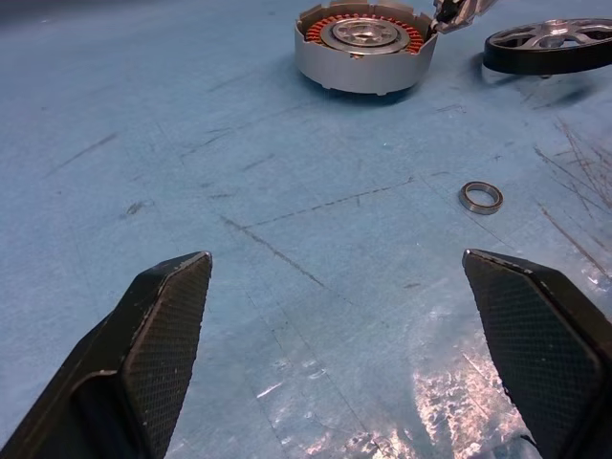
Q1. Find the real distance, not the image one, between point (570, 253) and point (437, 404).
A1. 9.9 cm

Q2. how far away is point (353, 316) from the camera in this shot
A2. 15.0 cm

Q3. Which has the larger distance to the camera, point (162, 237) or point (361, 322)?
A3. point (162, 237)

